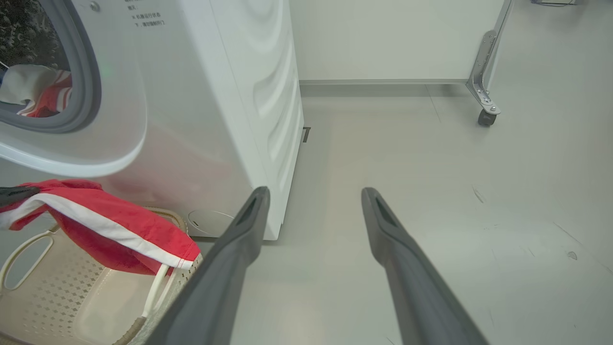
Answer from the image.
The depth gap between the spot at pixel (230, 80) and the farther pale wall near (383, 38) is 442 mm.
